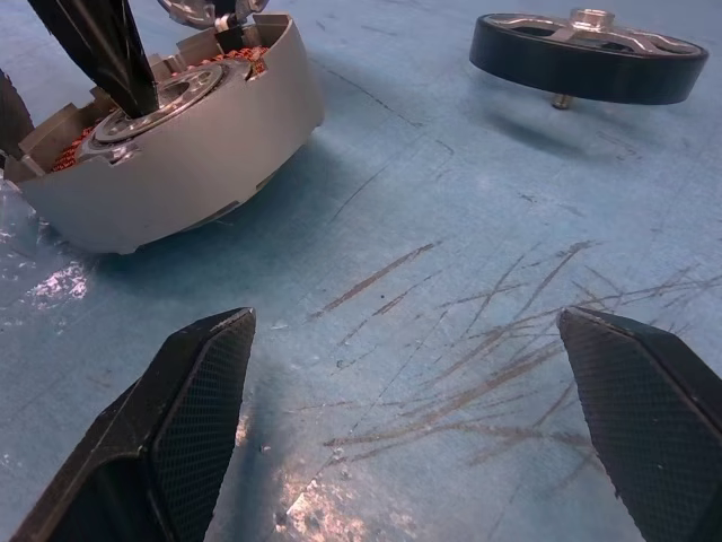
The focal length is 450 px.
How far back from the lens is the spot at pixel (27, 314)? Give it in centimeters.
13.0 centimeters.
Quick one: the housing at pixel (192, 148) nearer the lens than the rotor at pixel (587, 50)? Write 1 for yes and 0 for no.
1
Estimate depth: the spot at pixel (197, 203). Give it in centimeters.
11.6 centimeters.
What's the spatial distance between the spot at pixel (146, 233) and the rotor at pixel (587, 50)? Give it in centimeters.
14.6 centimeters.
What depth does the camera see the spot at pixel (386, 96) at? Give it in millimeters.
197 millimeters.
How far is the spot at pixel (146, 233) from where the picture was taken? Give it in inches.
4.7 inches.
